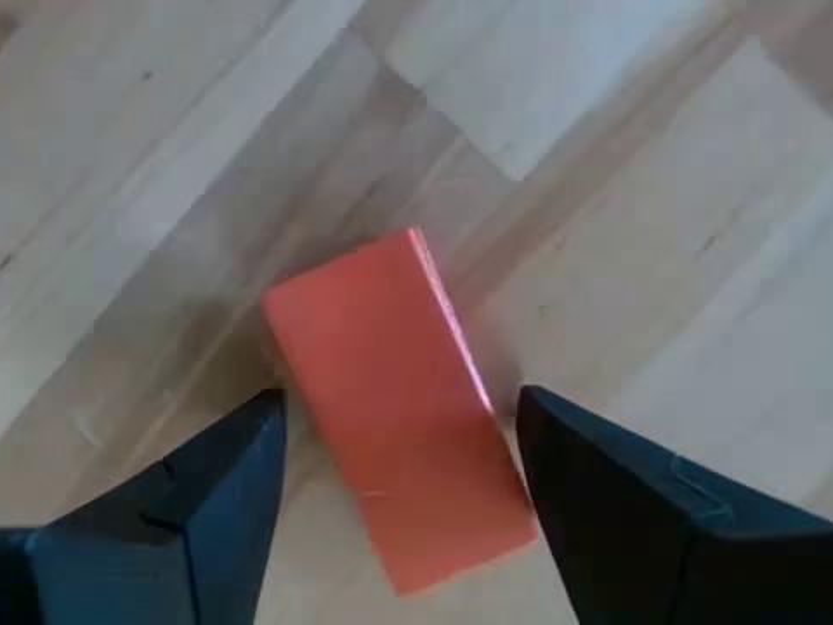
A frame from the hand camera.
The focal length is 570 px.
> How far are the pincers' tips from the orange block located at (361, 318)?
2.4 centimetres.
